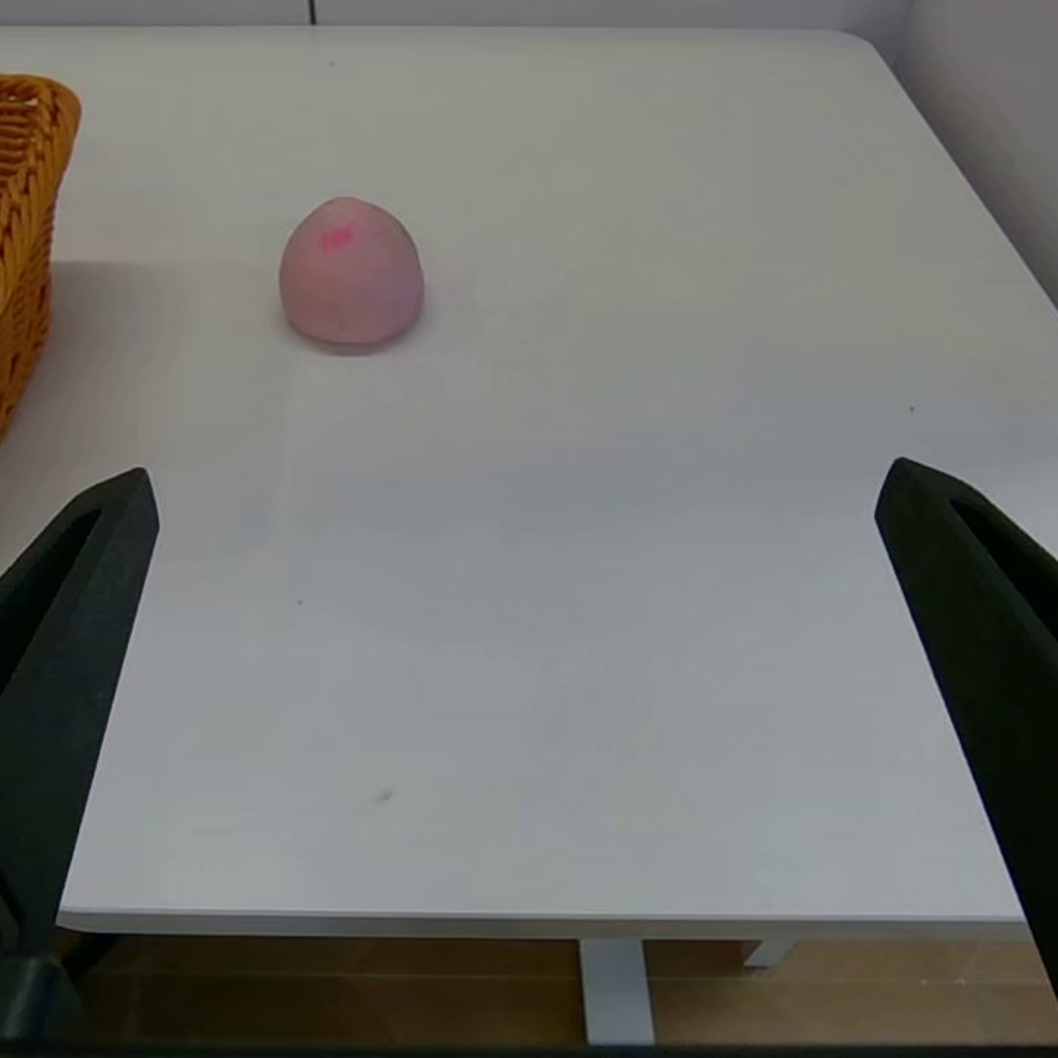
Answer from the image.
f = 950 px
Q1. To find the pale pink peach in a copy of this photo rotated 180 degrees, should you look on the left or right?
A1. Right.

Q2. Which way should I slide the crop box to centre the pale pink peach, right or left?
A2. Left.

